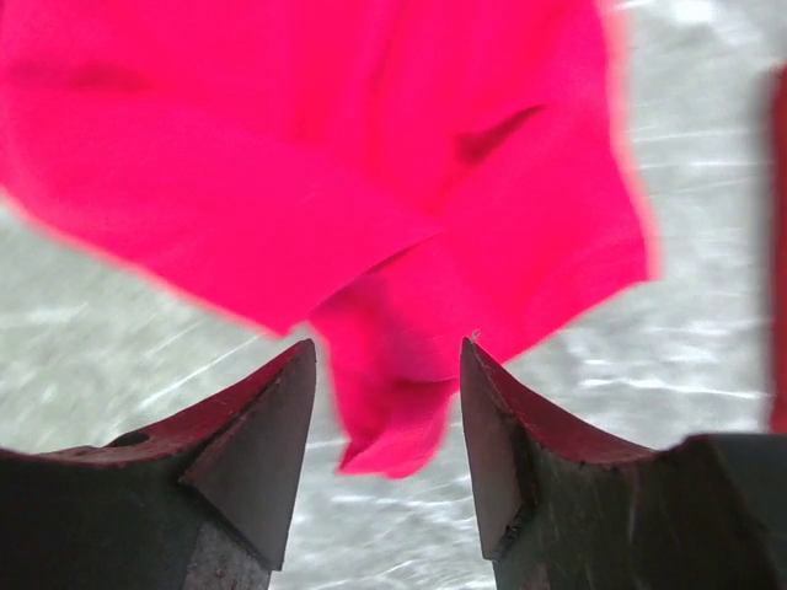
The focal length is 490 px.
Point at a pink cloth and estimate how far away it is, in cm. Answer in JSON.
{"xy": [391, 175], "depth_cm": 22.9}
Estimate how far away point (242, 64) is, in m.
0.196
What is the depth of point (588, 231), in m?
0.273
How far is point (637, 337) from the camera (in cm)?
31.0
